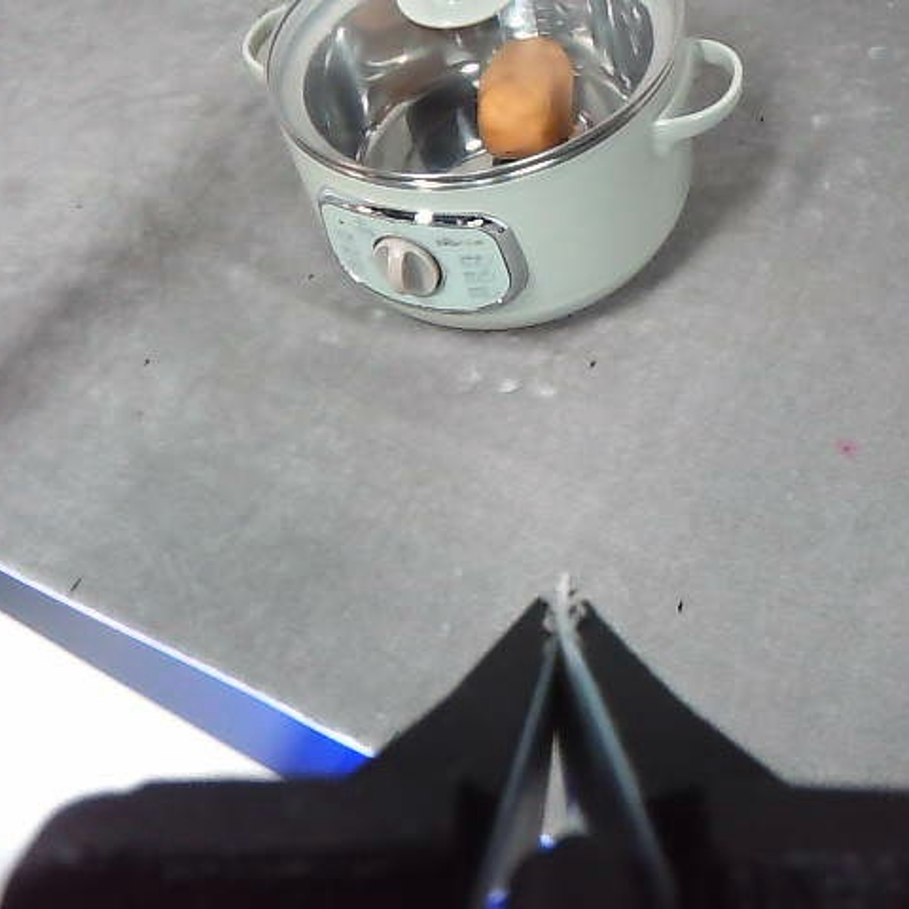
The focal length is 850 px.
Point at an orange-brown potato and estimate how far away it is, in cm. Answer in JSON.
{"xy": [525, 97], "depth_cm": 50.9}
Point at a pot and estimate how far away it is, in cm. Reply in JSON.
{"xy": [499, 199], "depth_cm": 43.5}
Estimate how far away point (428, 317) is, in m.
0.535
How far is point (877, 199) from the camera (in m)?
0.565
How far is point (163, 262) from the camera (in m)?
0.614
